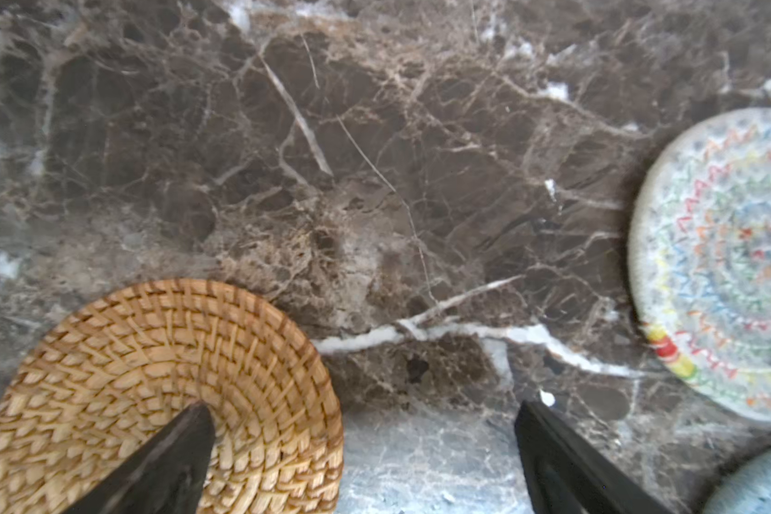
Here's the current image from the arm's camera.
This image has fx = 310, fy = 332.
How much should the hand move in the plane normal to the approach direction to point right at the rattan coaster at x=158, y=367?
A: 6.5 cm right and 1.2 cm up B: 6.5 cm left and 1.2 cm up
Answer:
B
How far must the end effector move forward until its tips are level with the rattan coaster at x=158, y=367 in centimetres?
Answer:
1.1 cm
